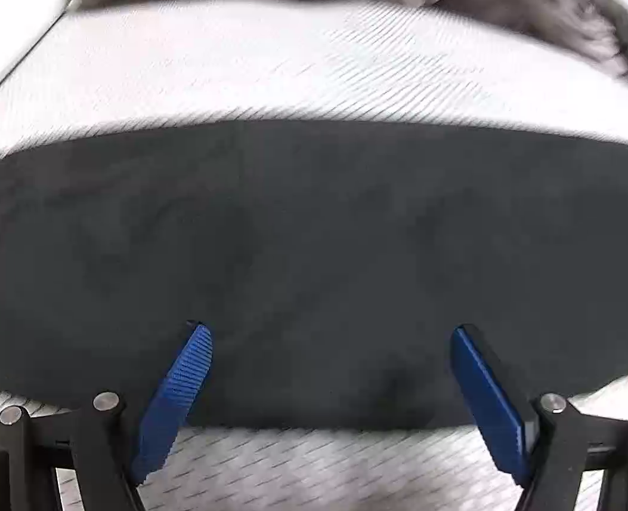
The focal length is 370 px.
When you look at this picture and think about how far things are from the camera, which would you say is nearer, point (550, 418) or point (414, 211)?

point (550, 418)

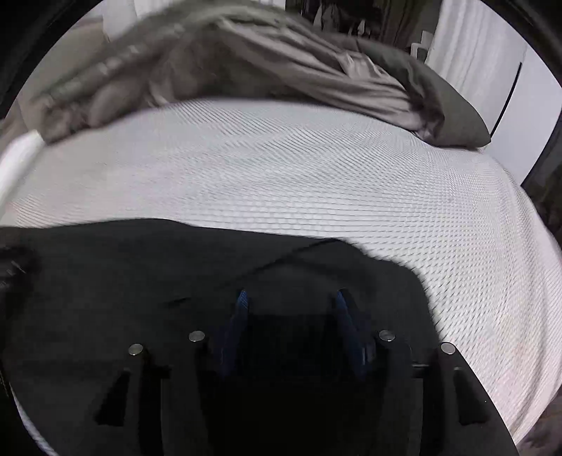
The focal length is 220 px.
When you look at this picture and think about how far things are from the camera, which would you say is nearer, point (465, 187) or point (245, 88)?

point (465, 187)

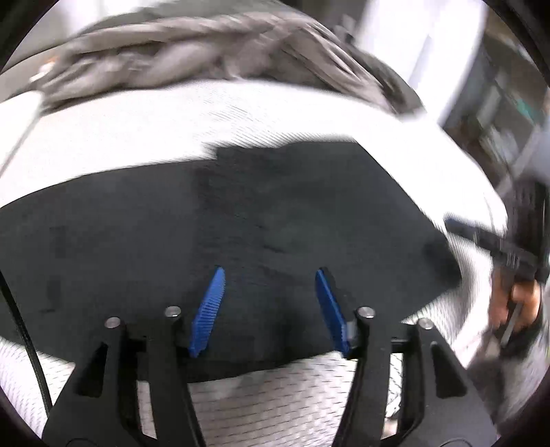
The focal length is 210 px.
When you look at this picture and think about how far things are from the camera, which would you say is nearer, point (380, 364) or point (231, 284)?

point (380, 364)

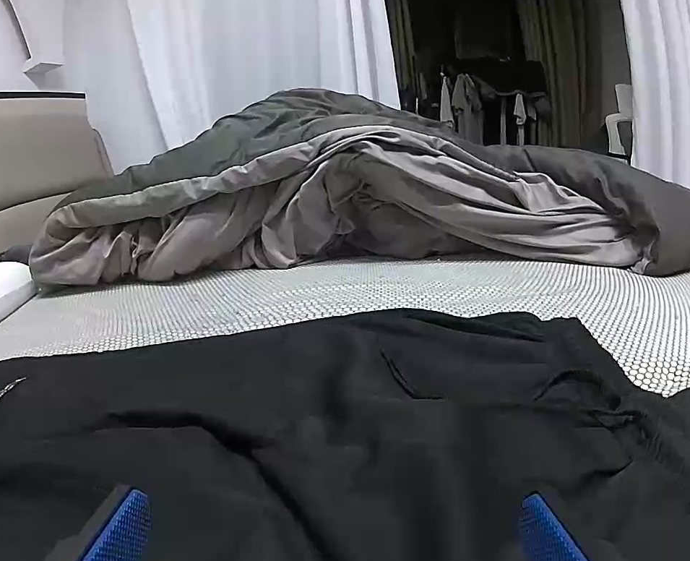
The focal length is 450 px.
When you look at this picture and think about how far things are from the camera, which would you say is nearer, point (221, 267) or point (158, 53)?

point (221, 267)

